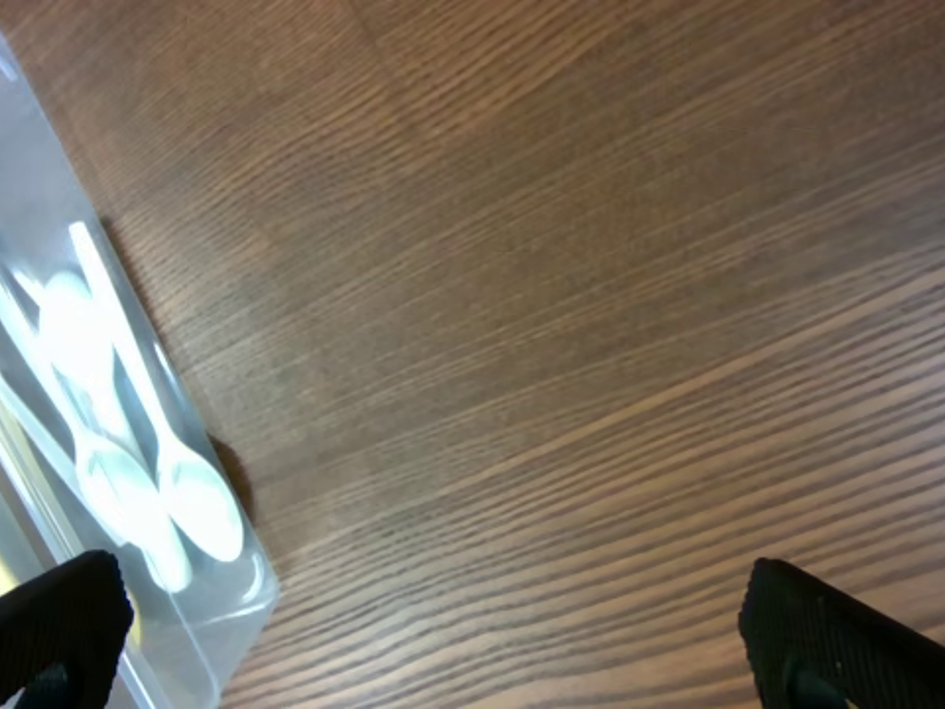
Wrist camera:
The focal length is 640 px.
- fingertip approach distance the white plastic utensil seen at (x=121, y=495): 181 mm.
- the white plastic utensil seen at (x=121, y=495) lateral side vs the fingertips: Left.
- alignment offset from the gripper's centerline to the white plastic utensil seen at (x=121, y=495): 154 mm to the left; 122 mm down.
